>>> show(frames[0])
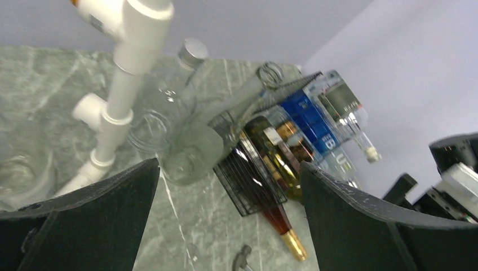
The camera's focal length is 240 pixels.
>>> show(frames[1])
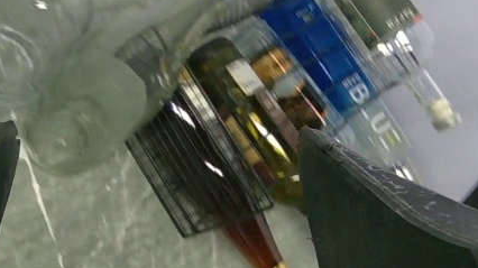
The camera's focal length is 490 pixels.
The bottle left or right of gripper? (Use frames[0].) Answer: left
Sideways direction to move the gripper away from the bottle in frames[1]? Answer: right
